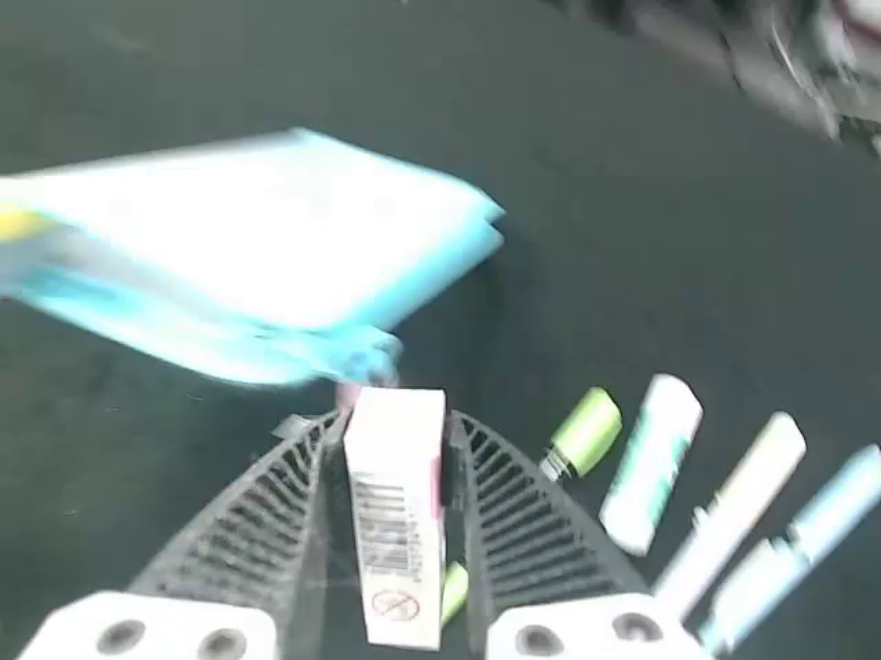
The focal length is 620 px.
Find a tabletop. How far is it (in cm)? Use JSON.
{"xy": [207, 110], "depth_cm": 37.9}
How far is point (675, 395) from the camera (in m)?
0.332
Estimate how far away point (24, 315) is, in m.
0.321
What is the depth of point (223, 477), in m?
0.300
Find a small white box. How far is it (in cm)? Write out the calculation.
Location: (397, 514)
Endpoints: (353, 520), (443, 520)
Apparent span = 443 - 353 = 90 px
Actual span ~ 1.8 cm
Distance = focal length * actual span / apparent span = 620 * 1.8 / 90 = 12.4 cm
